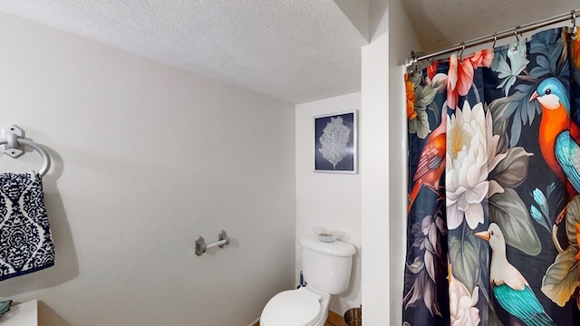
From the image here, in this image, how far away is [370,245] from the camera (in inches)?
39.5

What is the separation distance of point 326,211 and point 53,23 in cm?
201

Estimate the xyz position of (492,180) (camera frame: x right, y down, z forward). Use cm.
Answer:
(78, 7, 83)

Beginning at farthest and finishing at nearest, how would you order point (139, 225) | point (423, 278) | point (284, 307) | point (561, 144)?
point (284, 307) > point (139, 225) > point (423, 278) > point (561, 144)

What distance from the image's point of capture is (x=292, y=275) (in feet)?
7.03

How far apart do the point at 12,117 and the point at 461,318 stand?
1942mm

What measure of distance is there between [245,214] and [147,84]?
1088 millimetres

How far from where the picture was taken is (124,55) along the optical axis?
1162mm

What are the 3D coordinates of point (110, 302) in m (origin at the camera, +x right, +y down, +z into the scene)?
(-0.92, 0.71, 1.11)

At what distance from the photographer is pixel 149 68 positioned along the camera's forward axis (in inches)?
49.1

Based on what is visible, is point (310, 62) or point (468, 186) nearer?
point (468, 186)

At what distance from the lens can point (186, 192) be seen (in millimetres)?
1402

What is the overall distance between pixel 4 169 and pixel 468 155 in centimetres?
183

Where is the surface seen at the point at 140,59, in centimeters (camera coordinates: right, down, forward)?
(-84, -58, 122)

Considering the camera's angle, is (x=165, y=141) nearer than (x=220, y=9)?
No

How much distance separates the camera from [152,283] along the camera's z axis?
1.26 m

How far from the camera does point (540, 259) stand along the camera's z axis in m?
0.74

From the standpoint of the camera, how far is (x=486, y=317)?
0.80 metres

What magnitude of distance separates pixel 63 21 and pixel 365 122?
1.38m

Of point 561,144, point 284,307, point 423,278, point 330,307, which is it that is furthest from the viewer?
point 330,307

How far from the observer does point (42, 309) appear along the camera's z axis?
0.92 metres

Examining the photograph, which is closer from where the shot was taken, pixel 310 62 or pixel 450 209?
pixel 450 209

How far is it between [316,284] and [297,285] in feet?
1.51
